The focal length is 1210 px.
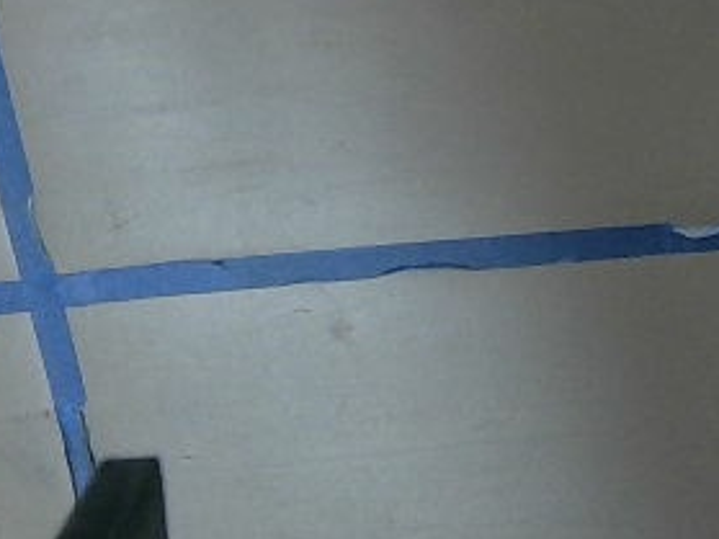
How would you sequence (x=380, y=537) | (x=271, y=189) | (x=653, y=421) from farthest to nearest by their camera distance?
(x=380, y=537), (x=653, y=421), (x=271, y=189)

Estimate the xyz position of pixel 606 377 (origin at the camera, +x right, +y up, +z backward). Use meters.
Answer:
(0.071, -0.031, -0.346)

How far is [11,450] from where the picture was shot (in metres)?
0.369

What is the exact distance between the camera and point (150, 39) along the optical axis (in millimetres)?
311

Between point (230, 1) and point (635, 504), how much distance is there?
19.0cm

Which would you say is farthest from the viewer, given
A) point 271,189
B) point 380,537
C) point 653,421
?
point 380,537

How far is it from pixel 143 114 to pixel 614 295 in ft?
0.451

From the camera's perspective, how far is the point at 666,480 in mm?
360

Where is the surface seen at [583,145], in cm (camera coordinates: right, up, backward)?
(6.0, 3.3, -31.6)

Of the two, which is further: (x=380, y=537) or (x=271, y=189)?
(x=380, y=537)

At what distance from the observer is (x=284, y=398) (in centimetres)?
35.5

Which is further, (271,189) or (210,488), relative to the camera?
(210,488)

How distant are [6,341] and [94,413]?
0.033 metres

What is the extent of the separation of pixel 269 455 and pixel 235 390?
0.023m

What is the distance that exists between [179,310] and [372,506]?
0.084 m

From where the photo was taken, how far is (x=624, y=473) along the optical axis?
35.9 cm

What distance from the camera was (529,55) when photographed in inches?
12.06

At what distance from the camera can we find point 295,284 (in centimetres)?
33.9

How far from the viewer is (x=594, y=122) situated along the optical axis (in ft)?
1.027

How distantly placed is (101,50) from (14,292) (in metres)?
0.077

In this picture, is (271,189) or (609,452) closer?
(271,189)

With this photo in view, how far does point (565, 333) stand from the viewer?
0.340 meters

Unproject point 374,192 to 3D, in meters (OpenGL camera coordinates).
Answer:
(0.004, 0.021, -0.326)
